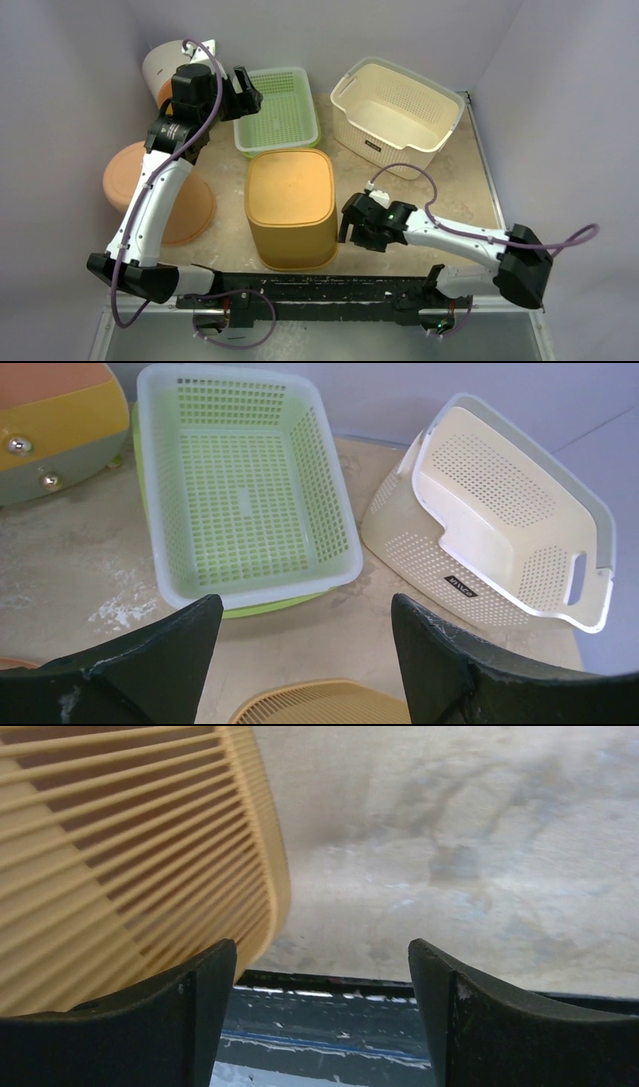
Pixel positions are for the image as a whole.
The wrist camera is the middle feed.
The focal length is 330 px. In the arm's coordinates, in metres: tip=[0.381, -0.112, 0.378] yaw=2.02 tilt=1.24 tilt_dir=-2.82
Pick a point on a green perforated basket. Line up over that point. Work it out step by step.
Green perforated basket: at (241, 491)
Spot straight below the gripper: (233, 649)
Error right in the picture ≈ -0.013 m, after correcting for the viewing angle (in raw pixels, the point is right of the landing spot)
Error up in the picture ≈ 0.247 m
Picture right, in the arm's axes = (cos(yaw), sin(yaw)) = (cos(2.02), sin(2.02)) = (-0.434, 0.901)
Picture up, in the arm's axes = (-sin(yaw), cos(yaw)) = (-0.901, -0.434)
Move = error right * picture right + error up * picture up = -0.013 * (-0.434, 0.901) + 0.247 * (-0.901, -0.434) = (-0.217, -0.119) m
New position = tip + move = (0.381, -0.112) + (-0.217, -0.119) = (0.164, -0.231) m
Length of the move = sqrt((-0.217)^2 + (-0.119)^2) = 0.247 m
Lined up before the move (within 0.02 m)? 0.247 >= 0.02, so no
